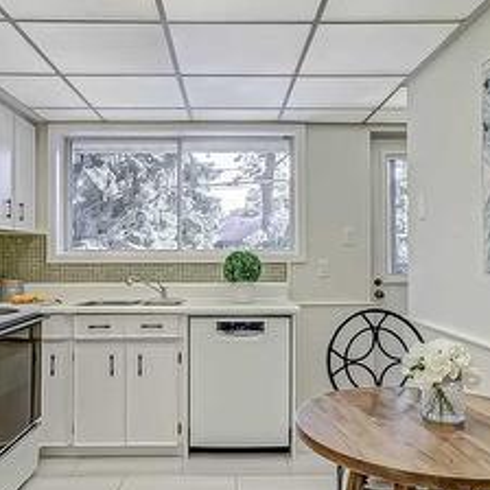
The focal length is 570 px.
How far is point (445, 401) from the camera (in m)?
1.757
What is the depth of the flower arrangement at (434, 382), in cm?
175.3
